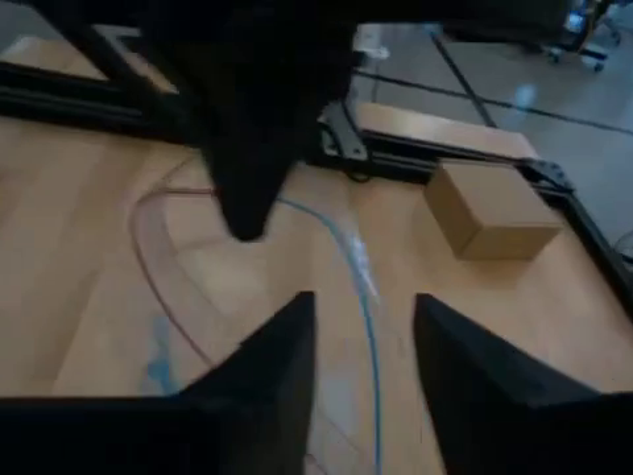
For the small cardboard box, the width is 12.5 cm.
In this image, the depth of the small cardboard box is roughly 42.6 cm.
